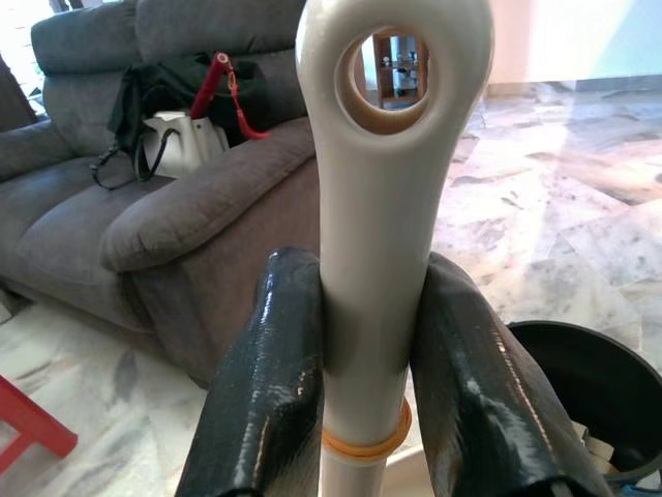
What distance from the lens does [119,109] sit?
1.155 meters

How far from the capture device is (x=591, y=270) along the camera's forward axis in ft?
4.006

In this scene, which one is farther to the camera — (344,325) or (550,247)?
(550,247)

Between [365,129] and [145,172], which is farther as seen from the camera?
[145,172]

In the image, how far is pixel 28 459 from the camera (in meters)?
1.016

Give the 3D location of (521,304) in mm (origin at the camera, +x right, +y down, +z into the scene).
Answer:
(516, 160, 1159)

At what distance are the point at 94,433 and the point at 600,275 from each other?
1406 millimetres

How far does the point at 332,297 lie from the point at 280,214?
0.908m

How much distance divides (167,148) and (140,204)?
1.120 feet

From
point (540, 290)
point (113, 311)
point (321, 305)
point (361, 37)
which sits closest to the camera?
point (361, 37)

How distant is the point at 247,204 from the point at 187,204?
12.2 centimetres

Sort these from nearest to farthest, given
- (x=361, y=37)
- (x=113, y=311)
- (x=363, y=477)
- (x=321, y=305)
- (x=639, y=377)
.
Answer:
(x=361, y=37)
(x=321, y=305)
(x=363, y=477)
(x=639, y=377)
(x=113, y=311)

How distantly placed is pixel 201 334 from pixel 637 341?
99.5 centimetres

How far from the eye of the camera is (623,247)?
1.282 metres

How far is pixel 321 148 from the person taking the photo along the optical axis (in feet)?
0.220

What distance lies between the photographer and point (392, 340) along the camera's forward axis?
0.084 meters

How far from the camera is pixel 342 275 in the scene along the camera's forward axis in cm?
7.7

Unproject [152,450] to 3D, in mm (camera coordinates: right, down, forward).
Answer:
(-417, 473, 980)

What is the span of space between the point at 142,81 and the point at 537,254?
1254mm

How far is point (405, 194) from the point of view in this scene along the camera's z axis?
0.218 ft

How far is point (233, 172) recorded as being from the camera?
895mm

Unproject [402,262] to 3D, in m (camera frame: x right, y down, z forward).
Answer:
(0.012, 0.003, 0.074)

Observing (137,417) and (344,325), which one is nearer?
(344,325)
